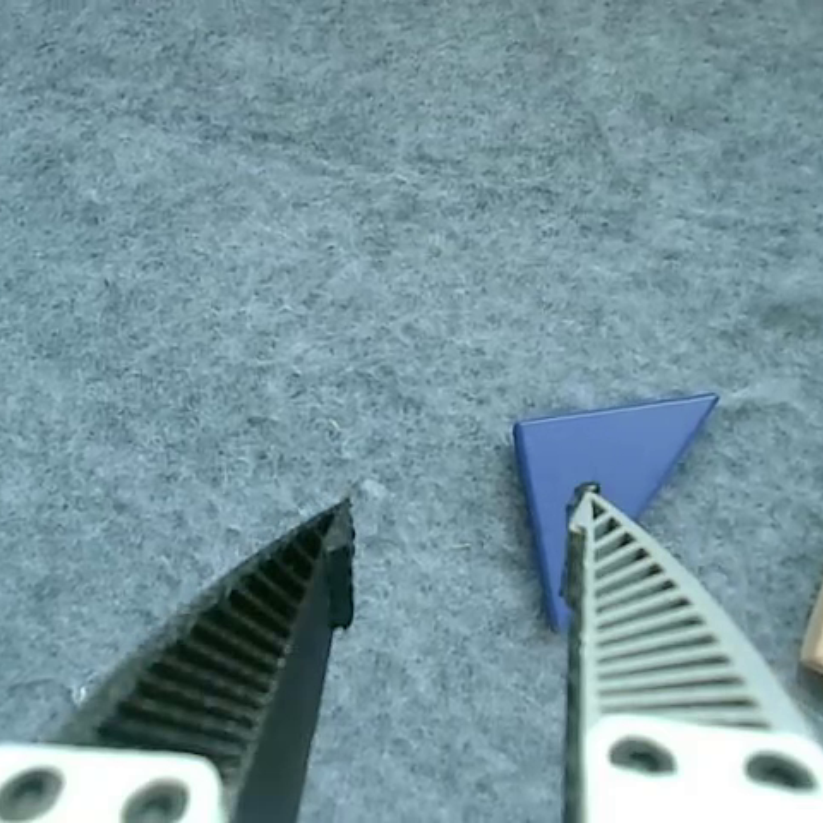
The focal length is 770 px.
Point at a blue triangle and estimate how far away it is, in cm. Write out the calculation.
Location: (626, 450)
Endpoints: (514, 430), (639, 515)
Apparent span = sqrt((639 - 514)**2 + (515 - 430)**2) = 151 px
Actual span ~ 3.3 cm
Depth = focal length * actual span / apparent span = 770 * 3.3 / 151 = 16.8 cm
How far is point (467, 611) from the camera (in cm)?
17.3
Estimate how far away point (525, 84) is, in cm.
21.7
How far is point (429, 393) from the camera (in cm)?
19.1
